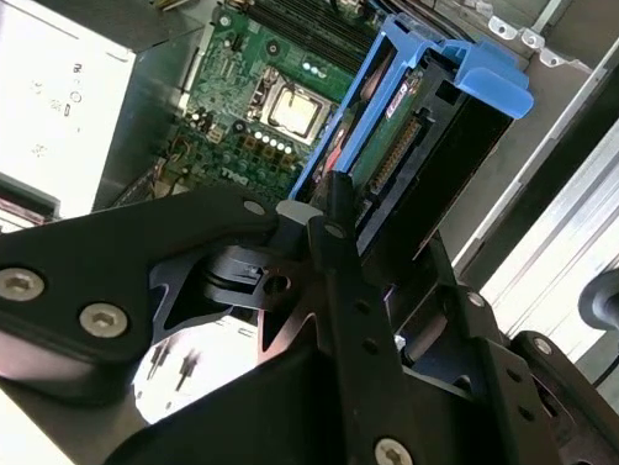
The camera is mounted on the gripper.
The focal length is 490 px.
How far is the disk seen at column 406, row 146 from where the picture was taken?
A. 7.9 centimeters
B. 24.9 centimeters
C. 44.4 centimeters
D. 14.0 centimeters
D
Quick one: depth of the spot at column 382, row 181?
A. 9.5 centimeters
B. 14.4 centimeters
B
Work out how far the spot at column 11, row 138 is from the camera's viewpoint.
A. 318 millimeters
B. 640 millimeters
A
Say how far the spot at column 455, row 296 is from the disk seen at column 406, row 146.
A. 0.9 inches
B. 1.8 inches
B
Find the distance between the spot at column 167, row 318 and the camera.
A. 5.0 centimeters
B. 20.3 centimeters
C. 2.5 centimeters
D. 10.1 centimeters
D
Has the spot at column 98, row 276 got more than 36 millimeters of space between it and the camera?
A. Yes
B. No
A
